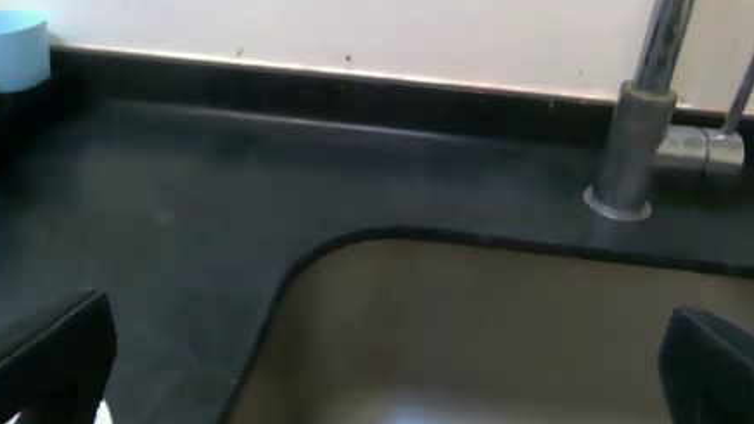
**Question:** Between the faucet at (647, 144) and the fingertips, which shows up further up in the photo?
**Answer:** the faucet at (647, 144)

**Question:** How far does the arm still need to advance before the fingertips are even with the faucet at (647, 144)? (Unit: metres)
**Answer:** 0.265

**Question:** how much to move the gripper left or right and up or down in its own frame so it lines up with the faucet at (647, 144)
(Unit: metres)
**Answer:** 0.168 to the right, 0.115 down

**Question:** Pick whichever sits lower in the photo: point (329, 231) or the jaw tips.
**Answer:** the jaw tips

